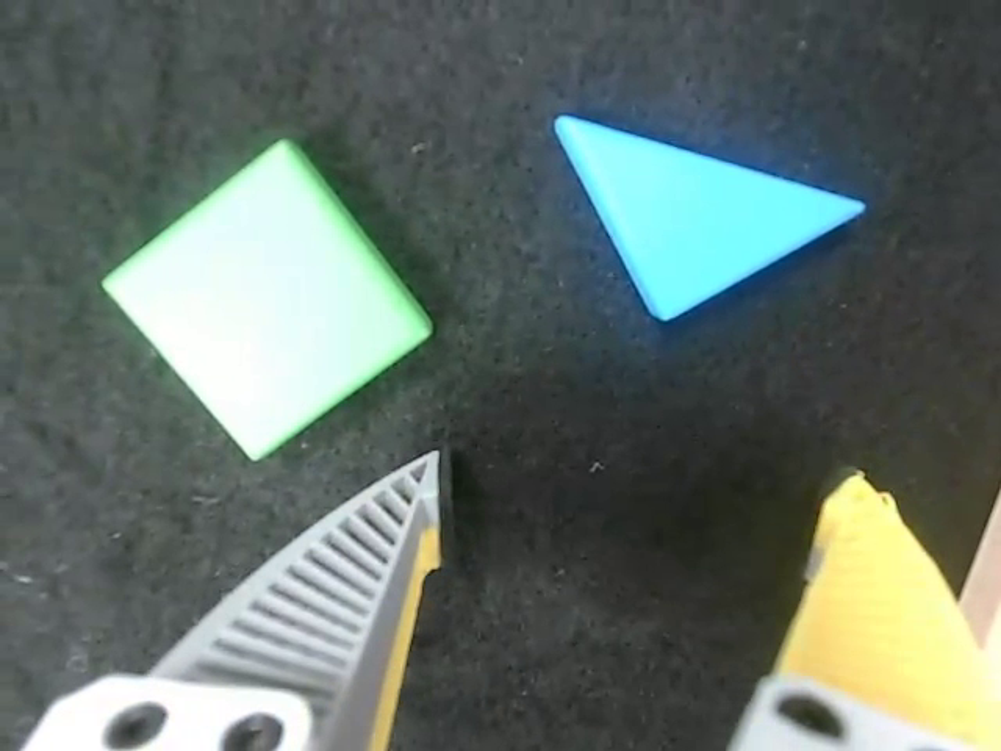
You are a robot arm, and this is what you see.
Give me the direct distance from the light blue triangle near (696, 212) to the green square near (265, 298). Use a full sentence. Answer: The segment joining the light blue triangle near (696, 212) and the green square near (265, 298) has a length of 6.5 cm.
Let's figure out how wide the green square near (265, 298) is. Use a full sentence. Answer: The green square near (265, 298) measures 3.6 cm across.
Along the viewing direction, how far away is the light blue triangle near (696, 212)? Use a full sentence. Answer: Relative to the camera, the light blue triangle near (696, 212) sits at a depth of 10.5 cm.
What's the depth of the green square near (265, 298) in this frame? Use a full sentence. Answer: By my estimate, the green square near (265, 298) is 10.6 cm from the camera.
